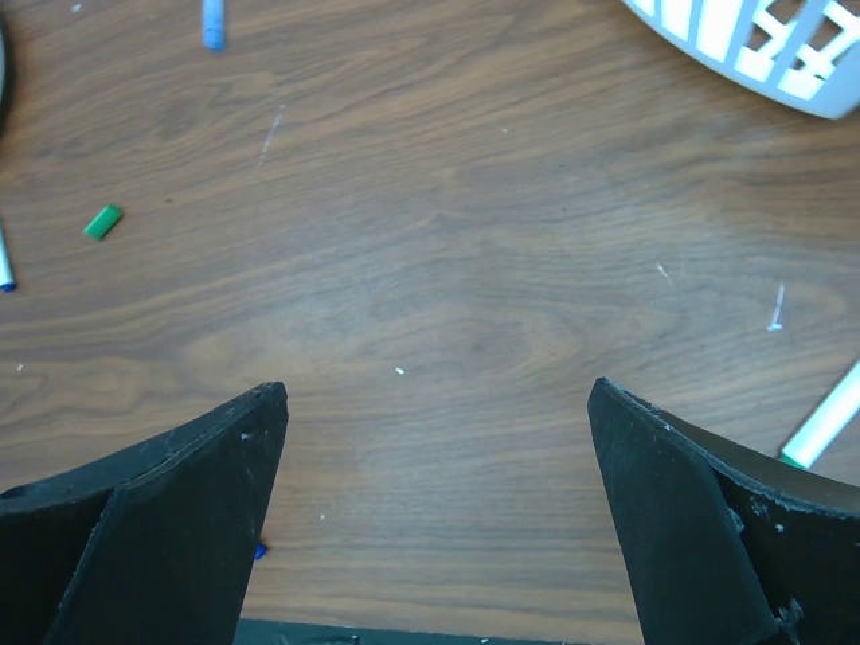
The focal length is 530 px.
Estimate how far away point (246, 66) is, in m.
0.38
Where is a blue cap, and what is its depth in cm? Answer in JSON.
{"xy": [212, 24], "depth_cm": 38.4}
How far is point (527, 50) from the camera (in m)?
0.32
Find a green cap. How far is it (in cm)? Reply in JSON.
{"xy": [102, 222], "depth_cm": 41.3}
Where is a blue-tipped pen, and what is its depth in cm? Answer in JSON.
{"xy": [7, 262], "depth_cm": 45.3}
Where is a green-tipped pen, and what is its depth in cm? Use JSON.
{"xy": [820, 423], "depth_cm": 26.0}
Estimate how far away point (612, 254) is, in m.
0.30
